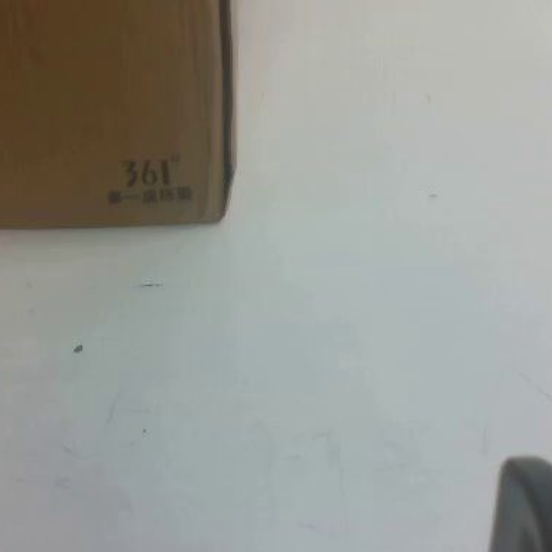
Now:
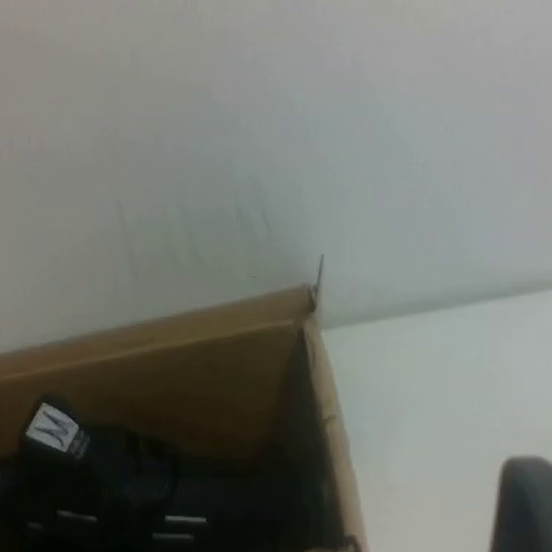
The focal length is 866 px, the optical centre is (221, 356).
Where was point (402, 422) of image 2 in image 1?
[299, 21]
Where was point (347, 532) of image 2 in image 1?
out of view
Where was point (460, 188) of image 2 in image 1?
out of view
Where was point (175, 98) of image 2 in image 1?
out of view
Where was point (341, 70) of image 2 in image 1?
out of view
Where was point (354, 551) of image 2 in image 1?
out of view
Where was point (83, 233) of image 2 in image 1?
out of view
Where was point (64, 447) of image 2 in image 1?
out of view
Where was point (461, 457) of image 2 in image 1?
[356, 50]
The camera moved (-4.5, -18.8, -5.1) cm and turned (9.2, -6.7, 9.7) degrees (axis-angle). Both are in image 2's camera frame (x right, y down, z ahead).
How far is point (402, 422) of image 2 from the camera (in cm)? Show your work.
Same point in image 1: (299, 21)
Lens distortion: small
Without the rotation = (299, 21) rotated by (-9.2, 6.7, -9.7) degrees = (351, 153)
Shift in y = 153 - 422 = -269 px
Pixels from centre = 153 - 356 = -203 px
Depth = (focal length * move down - pixels from centre * move ahead) / shift = (866 * (-18.8) - (-203) * (-5.1)) / (-269) = (-16280.8 - 1035.3) / (-269) = -17316.1 / (-269) = 64.4 cm
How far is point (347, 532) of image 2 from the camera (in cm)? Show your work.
Same point in image 1: out of view, so can't triangulate
Depth by eye: about 38.8 cm
